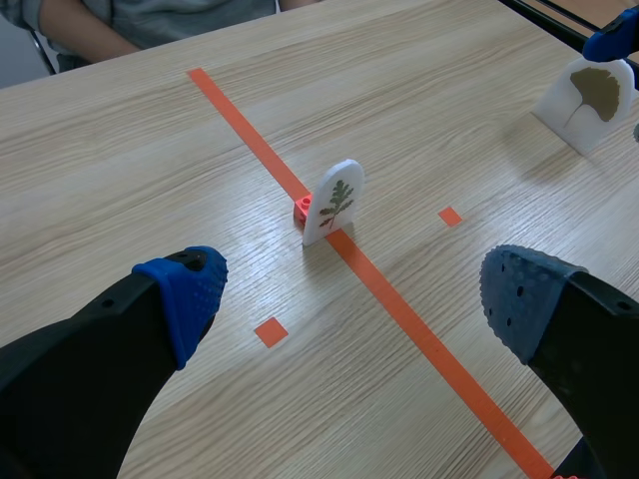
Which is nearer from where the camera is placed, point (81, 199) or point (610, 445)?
point (610, 445)

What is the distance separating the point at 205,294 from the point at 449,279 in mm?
296

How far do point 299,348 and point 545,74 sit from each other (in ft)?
1.761

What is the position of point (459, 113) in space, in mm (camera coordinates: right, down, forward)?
(171, -169, 489)

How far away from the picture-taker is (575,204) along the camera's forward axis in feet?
1.423

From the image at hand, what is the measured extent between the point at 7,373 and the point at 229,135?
394 mm

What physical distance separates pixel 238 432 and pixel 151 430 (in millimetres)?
60

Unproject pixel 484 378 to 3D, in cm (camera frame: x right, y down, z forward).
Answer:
(13.2, 10.7, 31.8)

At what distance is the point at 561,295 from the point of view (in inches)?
3.41

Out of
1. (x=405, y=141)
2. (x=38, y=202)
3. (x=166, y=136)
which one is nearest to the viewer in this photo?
(x=38, y=202)

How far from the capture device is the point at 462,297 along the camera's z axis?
0.355 metres

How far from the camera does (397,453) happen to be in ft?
0.924

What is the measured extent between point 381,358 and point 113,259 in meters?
0.240

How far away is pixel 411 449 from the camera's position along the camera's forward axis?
284mm

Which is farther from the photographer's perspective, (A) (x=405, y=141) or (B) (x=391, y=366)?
(A) (x=405, y=141)

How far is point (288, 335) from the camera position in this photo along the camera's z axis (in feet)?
1.038

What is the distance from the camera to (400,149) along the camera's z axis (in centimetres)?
44.3

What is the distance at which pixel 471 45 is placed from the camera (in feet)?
1.884

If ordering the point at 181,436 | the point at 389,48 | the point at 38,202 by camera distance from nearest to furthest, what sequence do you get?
the point at 181,436 → the point at 38,202 → the point at 389,48

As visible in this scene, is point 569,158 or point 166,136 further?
point 569,158

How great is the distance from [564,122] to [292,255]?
0.386 meters

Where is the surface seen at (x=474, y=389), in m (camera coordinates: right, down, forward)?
(0.122, 0.114, 0.313)

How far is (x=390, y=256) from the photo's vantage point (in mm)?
367
